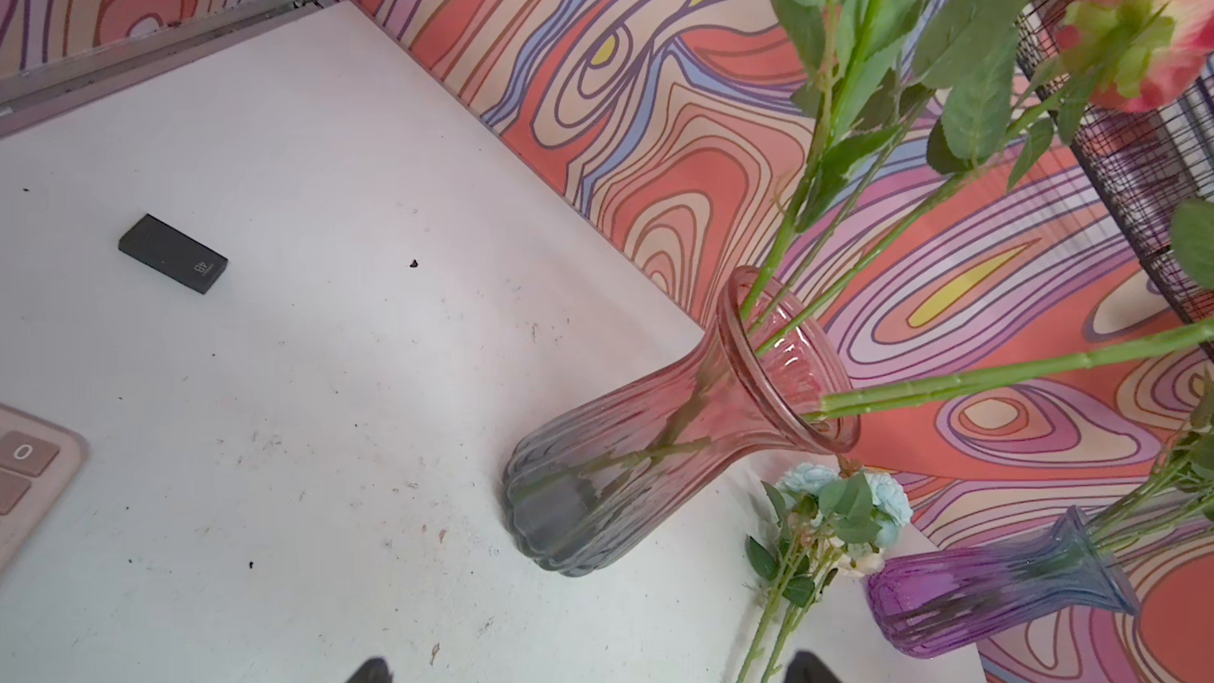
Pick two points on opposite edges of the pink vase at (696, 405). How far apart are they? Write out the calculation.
True size ≈ 22.1 cm
Edges: (502, 498), (827, 343)
Size in pixels = √((827 - 502)² + (498 - 343)²) = 360 px
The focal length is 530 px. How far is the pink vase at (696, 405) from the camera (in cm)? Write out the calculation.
Distance from the camera = focal length × true size / size in pixels = 530 × 22.1 / 360 = 32.5 cm
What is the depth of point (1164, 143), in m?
0.490
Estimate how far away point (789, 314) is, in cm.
29.3
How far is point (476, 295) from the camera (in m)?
0.455
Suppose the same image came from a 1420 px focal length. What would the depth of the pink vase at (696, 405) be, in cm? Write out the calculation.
Distance from the camera = focal length × true size / size in pixels = 1420 × 22.1 / 360 = 87.2 cm
